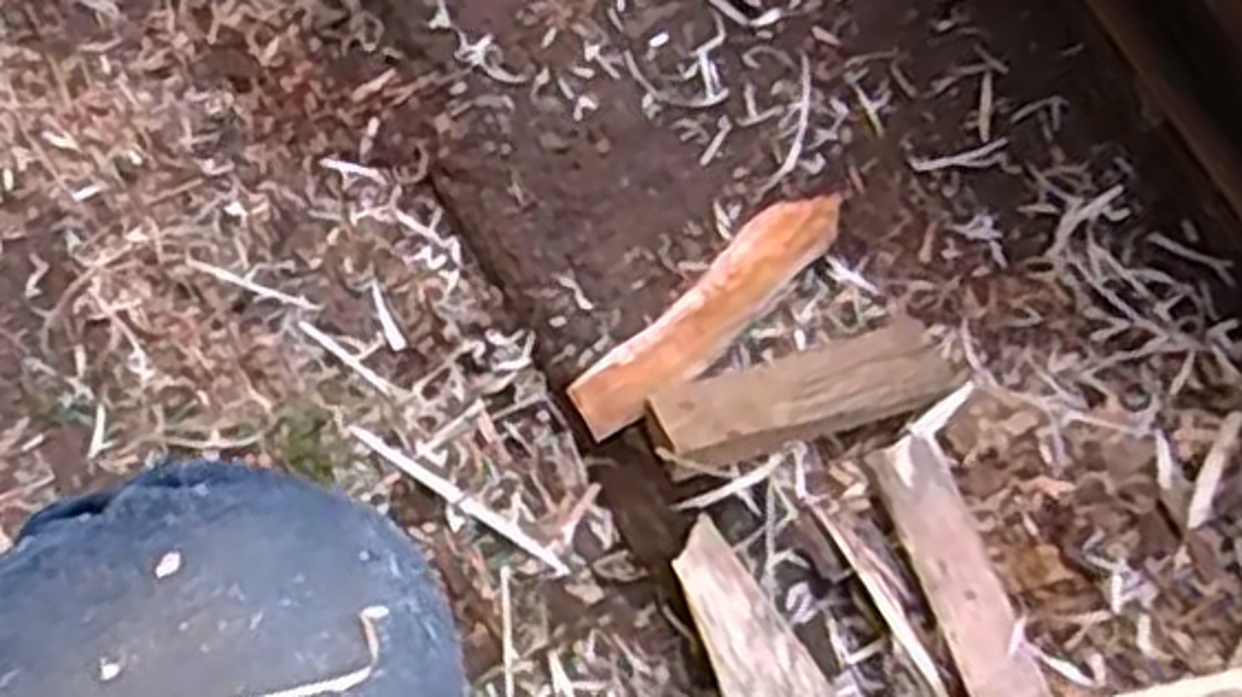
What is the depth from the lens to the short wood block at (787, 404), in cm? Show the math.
Opposite edges: (655, 441), (955, 354)
Physical span parallel to the image plane ≈ 22.7 cm
Span in pixels = √((955 − 655)² + (441 − 354)²) = 312 px
Focal length ≈ 1420 px
Depth = focal length × physical span ÷ span in pixels = 1420 × 22.7 ÷ 312 = 103.3 cm
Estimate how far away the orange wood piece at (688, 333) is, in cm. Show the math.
Opposite edges: (585, 429), (840, 196)
Physical span parallel to the image plane ≈ 26.0 cm
Span in pixels = √((840 − 585)² + (429 − 196)²) = 345 px
Depth = focal length × physical span ÷ span in pixels = 1420 × 26.0 ÷ 345 = 107.0 cm
